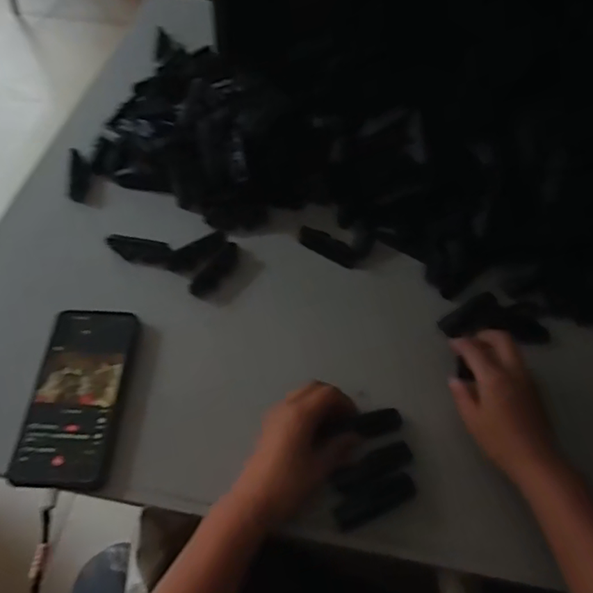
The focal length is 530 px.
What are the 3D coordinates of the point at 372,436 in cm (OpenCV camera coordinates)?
(6.7, 12.3, 46.6)

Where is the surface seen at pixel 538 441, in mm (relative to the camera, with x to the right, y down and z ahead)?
(197, 118, 436)

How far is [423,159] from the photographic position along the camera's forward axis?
1.911 feet

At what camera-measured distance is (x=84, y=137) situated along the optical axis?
2.196 feet

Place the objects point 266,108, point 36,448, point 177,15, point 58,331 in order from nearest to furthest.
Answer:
point 36,448, point 58,331, point 266,108, point 177,15

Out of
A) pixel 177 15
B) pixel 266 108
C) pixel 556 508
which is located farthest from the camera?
pixel 177 15

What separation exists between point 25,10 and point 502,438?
2192mm

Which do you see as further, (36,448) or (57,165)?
(57,165)

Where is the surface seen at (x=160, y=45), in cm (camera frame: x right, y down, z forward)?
(-20.6, -38.2, 81.5)

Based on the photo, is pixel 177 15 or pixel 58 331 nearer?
pixel 58 331

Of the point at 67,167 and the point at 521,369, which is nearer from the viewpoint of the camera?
the point at 521,369

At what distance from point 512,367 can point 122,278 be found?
400mm

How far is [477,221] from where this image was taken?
587 mm

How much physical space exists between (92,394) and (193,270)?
16.8 centimetres

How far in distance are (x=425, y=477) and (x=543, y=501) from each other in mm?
96

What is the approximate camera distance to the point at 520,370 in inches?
18.34

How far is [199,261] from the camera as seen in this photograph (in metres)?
0.58

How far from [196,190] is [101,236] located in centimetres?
11.9

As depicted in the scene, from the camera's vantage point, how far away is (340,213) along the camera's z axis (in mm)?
627

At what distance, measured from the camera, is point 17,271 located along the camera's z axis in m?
0.56

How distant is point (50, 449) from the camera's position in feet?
1.50

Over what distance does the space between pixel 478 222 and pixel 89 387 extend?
434 mm

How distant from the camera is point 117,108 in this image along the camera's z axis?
2.306 ft
